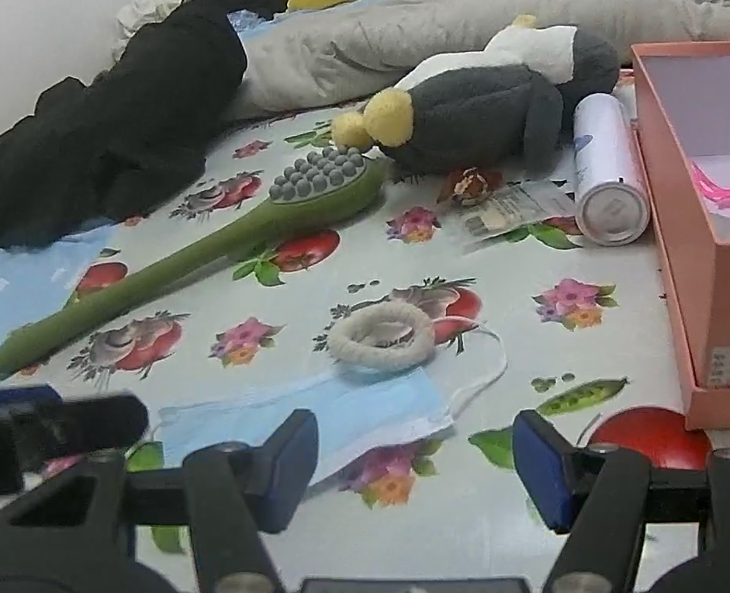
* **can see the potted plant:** no
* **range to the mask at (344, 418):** 35 cm
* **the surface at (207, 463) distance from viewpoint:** 9 cm
